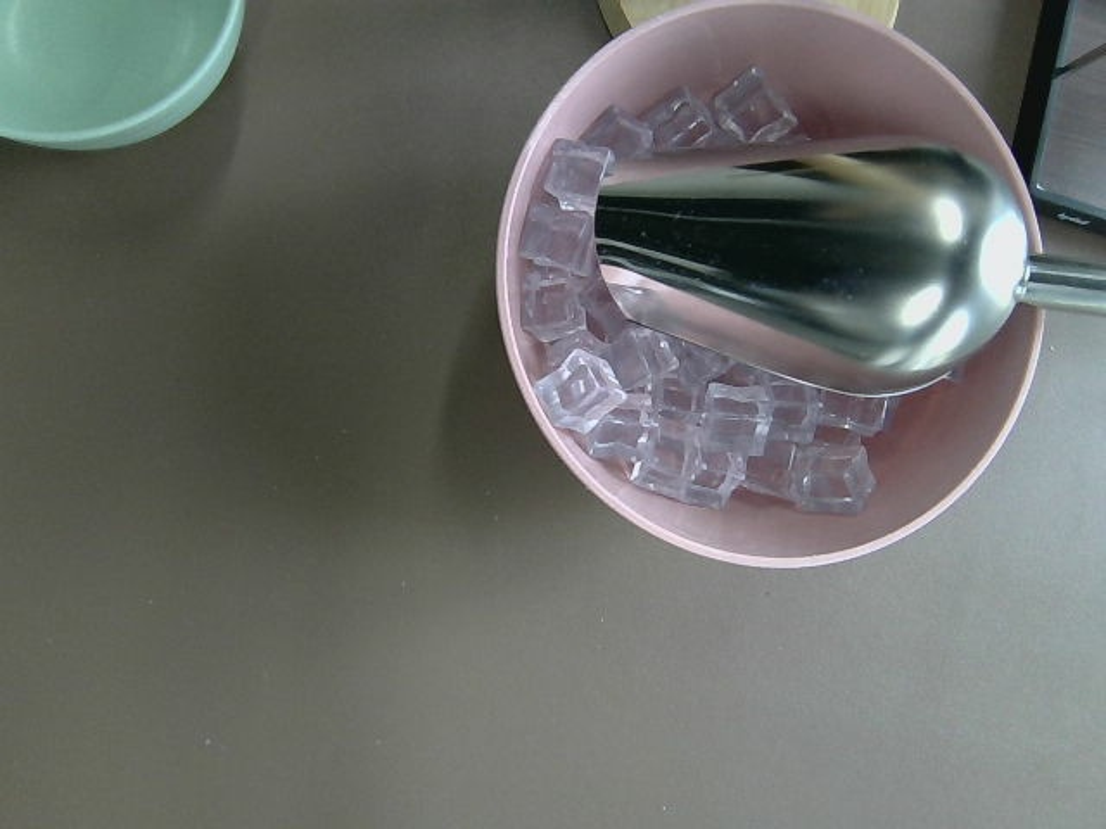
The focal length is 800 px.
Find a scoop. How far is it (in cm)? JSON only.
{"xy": [854, 268], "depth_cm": 26.6}
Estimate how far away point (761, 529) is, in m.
0.31
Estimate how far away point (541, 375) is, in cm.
29.9
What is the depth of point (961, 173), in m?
0.27
